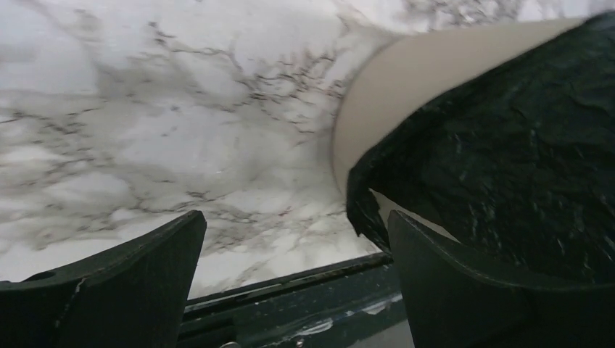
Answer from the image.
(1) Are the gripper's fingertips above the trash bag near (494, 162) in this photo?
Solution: No.
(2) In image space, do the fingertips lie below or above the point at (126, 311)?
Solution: Above.
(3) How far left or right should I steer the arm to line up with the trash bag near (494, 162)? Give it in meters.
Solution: Right 0.102 meters.
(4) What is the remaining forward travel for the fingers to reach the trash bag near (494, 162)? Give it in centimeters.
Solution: 2.7 centimeters.
